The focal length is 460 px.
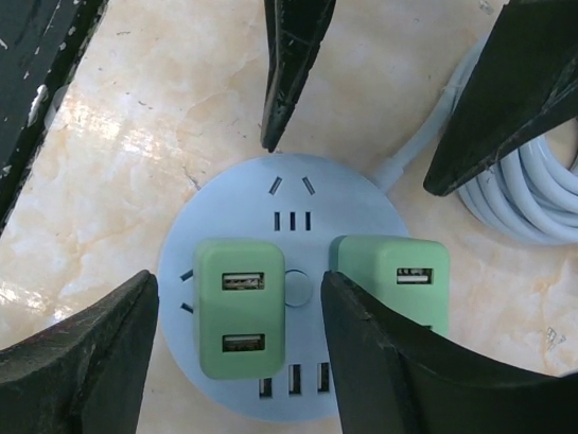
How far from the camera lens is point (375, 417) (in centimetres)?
9.0

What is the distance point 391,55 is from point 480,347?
0.151 m

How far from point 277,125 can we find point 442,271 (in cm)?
7.1

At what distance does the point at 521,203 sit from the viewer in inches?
7.95

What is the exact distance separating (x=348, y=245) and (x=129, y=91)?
11.6cm

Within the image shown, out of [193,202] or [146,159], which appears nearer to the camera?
[193,202]

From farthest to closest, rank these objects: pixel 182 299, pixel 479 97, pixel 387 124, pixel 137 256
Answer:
pixel 387 124, pixel 137 256, pixel 182 299, pixel 479 97

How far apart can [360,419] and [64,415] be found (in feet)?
0.202

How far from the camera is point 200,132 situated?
0.669ft

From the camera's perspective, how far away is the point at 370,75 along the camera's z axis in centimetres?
22.3

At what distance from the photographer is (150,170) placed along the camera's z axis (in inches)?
7.81

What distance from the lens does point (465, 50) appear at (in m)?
0.236

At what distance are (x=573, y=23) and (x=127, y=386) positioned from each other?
0.145 m

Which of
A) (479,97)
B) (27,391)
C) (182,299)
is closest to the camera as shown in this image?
(27,391)

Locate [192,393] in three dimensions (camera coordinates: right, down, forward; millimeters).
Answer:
(-44, 79, 202)

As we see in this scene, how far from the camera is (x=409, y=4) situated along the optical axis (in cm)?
22.9

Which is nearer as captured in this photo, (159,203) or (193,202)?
(193,202)

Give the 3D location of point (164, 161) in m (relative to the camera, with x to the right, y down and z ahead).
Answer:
(-0.055, -0.024, 0.200)

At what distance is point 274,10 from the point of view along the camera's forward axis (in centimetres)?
11.6

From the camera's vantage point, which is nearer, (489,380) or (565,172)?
(489,380)

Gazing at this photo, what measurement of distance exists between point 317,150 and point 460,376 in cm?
15.7

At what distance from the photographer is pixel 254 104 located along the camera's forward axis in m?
0.210

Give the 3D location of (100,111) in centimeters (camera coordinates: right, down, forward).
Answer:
(-8.2, -4.6, 19.3)
